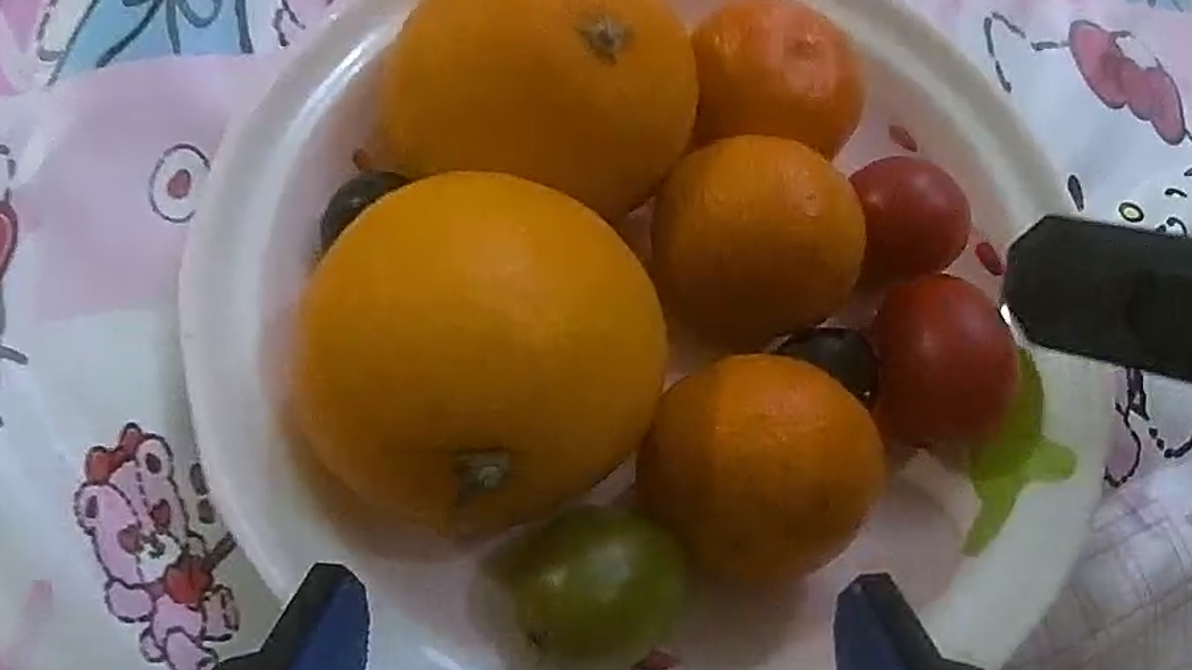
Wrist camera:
If the green fruit at (601,593) stays put and the red tomato at (946,359) is nudged sideways toward it, is the red tomato at (946,359) nudged left or right?
Answer: left
Rotate the picture 270 degrees clockwise. Does the green fruit at (601,593) end up above or below the red tomato at (946,359)?
Answer: below
